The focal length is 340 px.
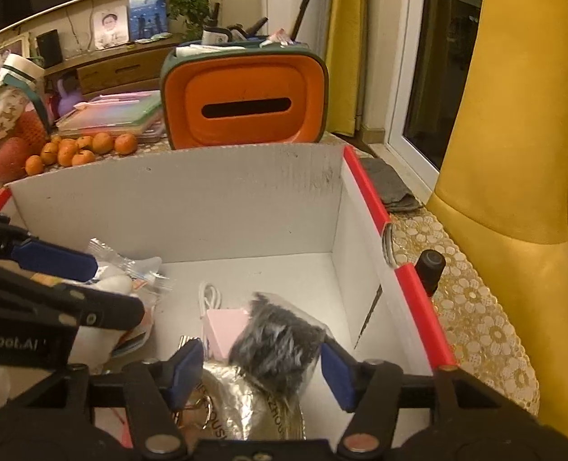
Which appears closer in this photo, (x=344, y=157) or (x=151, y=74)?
(x=344, y=157)

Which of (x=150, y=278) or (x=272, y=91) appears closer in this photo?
(x=150, y=278)

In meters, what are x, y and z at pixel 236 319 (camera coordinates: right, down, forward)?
(-0.032, 0.060, 0.222)

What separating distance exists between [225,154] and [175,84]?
0.153m

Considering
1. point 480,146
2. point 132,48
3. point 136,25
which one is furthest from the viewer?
point 136,25

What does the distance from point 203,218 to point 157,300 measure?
75 millimetres

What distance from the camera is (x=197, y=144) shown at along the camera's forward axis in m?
0.369

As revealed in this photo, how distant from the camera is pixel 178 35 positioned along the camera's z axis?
144.3cm

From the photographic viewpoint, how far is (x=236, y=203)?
25.2cm

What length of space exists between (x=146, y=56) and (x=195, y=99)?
1.278 metres

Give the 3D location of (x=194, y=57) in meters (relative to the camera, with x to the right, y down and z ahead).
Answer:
(-0.088, -0.183, 0.308)

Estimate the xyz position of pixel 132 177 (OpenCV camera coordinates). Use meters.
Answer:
(-0.109, -0.041, 0.225)

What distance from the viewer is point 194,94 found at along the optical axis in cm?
33.1

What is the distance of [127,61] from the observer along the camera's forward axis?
1.283 m

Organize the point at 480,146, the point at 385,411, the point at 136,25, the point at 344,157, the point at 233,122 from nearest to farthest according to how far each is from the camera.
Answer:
the point at 385,411 < the point at 344,157 < the point at 480,146 < the point at 233,122 < the point at 136,25

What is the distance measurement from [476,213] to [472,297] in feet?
0.369

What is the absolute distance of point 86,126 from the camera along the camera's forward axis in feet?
1.454

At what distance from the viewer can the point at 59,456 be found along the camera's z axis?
0.039 meters

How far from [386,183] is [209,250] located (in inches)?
8.57

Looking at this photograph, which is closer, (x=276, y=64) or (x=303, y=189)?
(x=303, y=189)

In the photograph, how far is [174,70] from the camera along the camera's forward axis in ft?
1.002

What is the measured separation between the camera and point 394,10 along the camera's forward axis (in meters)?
1.102

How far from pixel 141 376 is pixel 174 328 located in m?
0.168
